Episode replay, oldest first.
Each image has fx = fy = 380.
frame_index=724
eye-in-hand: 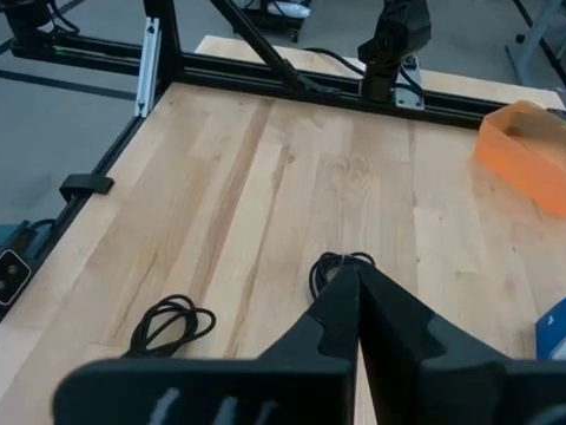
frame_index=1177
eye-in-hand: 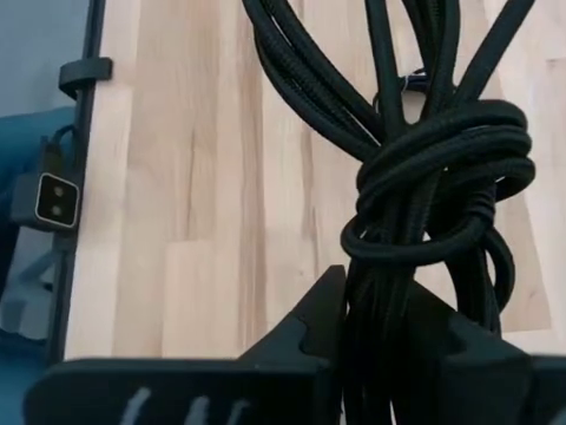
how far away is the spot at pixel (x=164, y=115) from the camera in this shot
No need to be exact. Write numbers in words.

four hundred four millimetres

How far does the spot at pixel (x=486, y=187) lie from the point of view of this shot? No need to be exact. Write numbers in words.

seventy-eight millimetres

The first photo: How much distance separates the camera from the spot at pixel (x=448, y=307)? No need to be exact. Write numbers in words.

four hundred fifteen millimetres

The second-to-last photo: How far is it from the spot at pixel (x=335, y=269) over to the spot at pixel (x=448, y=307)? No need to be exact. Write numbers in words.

one hundred thirty-five millimetres

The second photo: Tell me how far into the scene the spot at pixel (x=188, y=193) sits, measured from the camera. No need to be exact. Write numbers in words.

three hundred seventy-seven millimetres

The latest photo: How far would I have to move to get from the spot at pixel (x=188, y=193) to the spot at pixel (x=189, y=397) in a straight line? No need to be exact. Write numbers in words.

three hundred fifty-two millimetres

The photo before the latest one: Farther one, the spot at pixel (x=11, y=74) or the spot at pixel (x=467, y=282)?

the spot at pixel (x=11, y=74)

